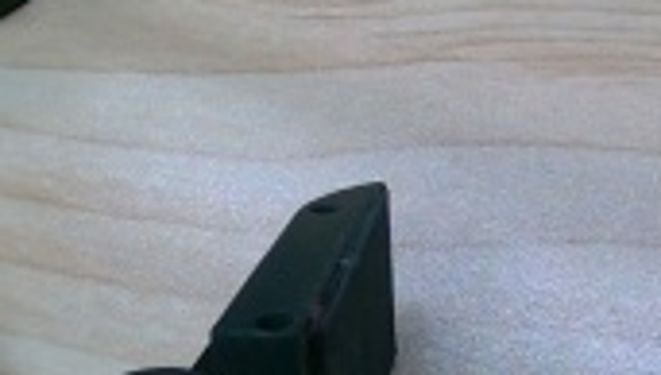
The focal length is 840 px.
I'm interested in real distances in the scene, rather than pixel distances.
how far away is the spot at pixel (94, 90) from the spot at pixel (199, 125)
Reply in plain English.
The Euclidean distance from the spot at pixel (199, 125) to the spot at pixel (94, 90) measures 0.7 in.
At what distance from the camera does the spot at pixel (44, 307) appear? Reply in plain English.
From the viewpoint of this photo, the spot at pixel (44, 307) is 4.9 in away.
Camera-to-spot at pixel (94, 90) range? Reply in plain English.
Measured from the camera, the spot at pixel (94, 90) is 5.6 in away.
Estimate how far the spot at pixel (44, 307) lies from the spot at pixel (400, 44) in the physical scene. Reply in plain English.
The spot at pixel (44, 307) lies at a distance from the spot at pixel (400, 44) of about 2.5 in.
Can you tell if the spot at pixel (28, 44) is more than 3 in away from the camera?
Yes.
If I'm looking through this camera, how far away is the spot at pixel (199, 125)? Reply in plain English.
The distance between the lens and the spot at pixel (199, 125) is 5.3 in.
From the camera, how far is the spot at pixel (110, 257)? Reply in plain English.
The distance between the lens and the spot at pixel (110, 257) is 5.0 in.
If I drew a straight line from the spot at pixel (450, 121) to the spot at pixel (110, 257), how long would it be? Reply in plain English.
Going straight from the spot at pixel (450, 121) to the spot at pixel (110, 257) covers 2.0 in.
